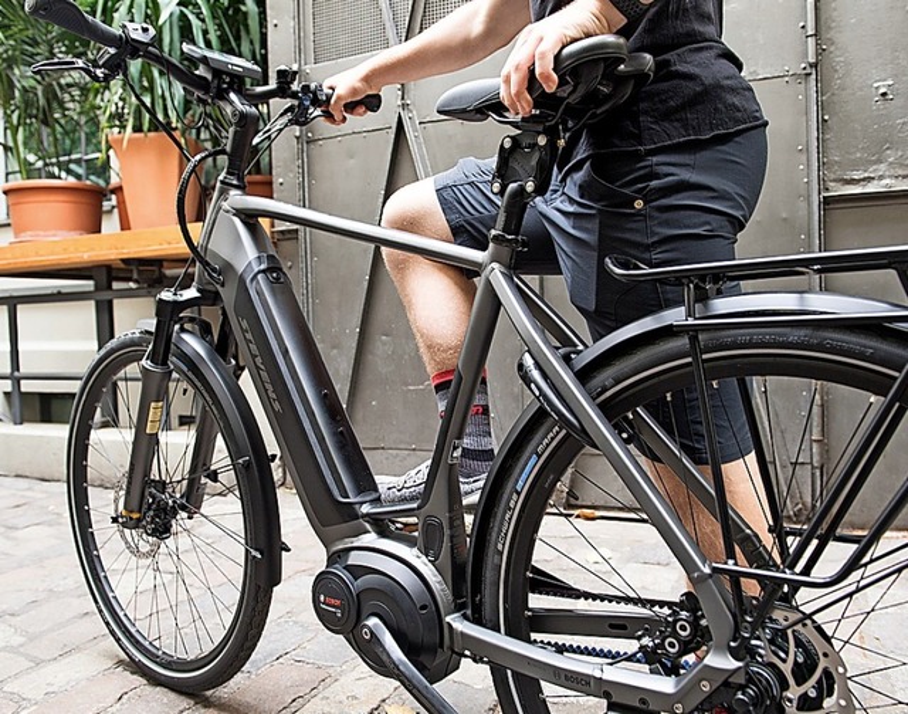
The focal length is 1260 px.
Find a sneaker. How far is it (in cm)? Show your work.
Location: (417, 483)
Opposite edges: (376, 483), (481, 487)
Span in the image = sqrt((481 - 376)^2 + (487 - 483)^2) = 105 px
Physical span ≈ 16.8 cm
Distance from the camera = focal length * physical span / span in the image = 1260 * 16.8 / 105 = 201.6 cm
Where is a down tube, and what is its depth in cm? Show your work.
Location: (291, 381)
Opposite edges: (223, 213), (351, 537)
Span in the image = sqrt((351 - 223)^2 + (537 - 213)^2) = 348 px
Physical span ≈ 56.5 cm
Distance from the camera = focal length * physical span / span in the image = 1260 * 56.5 / 348 = 204.6 cm
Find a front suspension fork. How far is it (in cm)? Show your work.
Location: (156, 398)
Opposite edges: (128, 525), (179, 293)
Span in the image = sqrt((179 - 128)^2 + (525 - 293)^2) = 238 px
Physical span ≈ 41.9 cm
Distance from the camera = focal length * physical span / span in the image = 1260 * 41.9 / 238 = 221.8 cm
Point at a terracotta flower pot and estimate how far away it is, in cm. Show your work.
Location: (152, 179)
Opposite edges: (134, 134), (173, 224)
Span in the image = sqrt((173 - 134)^2 + (224 - 134)^2) = 98 px
Physical span ≈ 30.0 cm
Distance from the camera = focal length * physical span / span in the image = 1260 * 30.0 / 98 = 385.7 cm
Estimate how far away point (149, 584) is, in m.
2.817
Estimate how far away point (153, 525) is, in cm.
225.7
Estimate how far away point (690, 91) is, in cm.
178.9
